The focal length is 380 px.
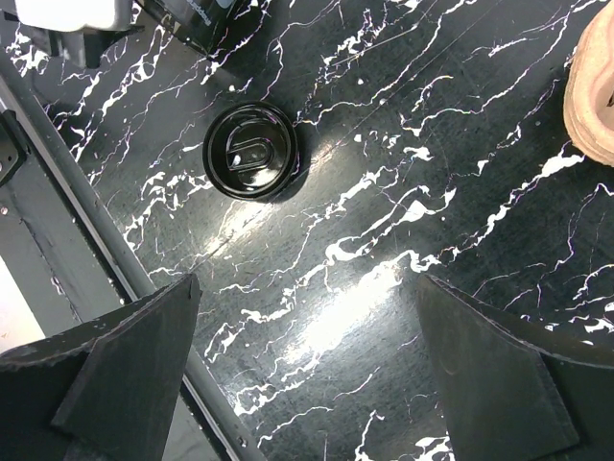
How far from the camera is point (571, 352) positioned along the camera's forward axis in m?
0.072

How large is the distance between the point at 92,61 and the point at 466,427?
285 mm

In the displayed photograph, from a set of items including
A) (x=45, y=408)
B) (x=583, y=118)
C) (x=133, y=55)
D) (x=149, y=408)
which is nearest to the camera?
(x=45, y=408)

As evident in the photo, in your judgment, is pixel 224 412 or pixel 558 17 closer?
pixel 558 17

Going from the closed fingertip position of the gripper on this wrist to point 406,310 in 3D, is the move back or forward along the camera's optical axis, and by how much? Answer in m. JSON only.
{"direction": "forward", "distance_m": 0.166}

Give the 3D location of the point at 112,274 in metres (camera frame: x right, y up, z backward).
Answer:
(-0.220, -0.044, -0.414)

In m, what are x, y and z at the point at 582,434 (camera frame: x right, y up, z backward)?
(0.044, -0.033, -0.061)

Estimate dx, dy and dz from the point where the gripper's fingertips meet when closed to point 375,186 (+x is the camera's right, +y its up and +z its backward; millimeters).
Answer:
(57, 60, -173)

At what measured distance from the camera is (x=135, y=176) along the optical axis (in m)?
0.402

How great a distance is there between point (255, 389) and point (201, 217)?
176 millimetres

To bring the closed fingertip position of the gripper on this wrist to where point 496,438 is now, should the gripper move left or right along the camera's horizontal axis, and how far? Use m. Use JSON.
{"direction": "right", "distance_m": 0.044}

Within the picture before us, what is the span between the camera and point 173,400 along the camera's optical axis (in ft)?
0.396

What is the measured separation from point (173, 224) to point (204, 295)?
81 millimetres

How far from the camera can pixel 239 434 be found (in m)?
0.367

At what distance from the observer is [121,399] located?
0.290ft

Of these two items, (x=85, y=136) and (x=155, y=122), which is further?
(x=85, y=136)

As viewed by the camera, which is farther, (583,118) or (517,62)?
(517,62)

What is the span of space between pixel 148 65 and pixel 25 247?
0.265 metres

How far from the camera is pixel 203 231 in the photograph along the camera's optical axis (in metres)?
0.376

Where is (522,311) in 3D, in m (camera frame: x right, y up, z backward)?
(0.163, -0.059, -0.288)

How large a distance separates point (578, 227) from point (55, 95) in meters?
0.549

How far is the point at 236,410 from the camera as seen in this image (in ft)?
1.204

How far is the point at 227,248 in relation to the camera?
0.367 meters

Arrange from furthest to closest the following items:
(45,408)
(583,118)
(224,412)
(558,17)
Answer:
(224,412)
(558,17)
(583,118)
(45,408)

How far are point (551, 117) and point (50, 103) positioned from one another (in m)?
0.519

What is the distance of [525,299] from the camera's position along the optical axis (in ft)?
0.942

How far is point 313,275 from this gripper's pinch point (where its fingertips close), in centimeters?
19.2
